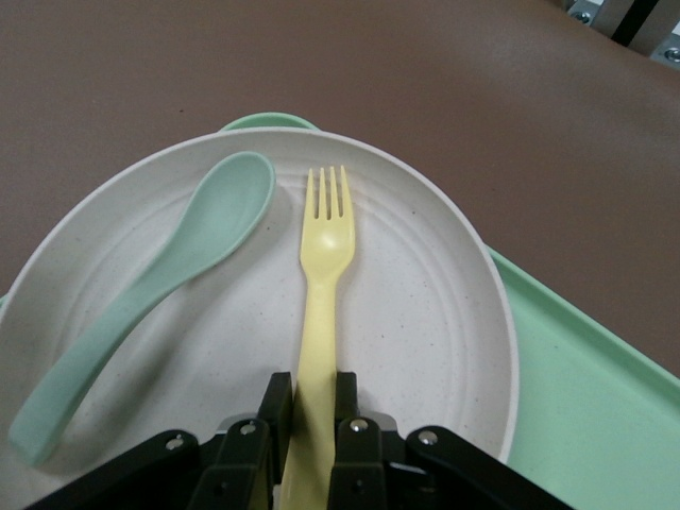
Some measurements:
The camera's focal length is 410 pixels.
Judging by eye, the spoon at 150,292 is 16 centimetres from the camera.
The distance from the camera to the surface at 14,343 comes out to 15 centimetres.
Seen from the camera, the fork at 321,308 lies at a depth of 17 centimetres.
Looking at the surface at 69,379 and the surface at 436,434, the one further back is the surface at 69,379.
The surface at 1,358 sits 15 centimetres from the camera.
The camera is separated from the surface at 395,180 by 18 centimetres.
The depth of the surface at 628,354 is 16 centimetres.
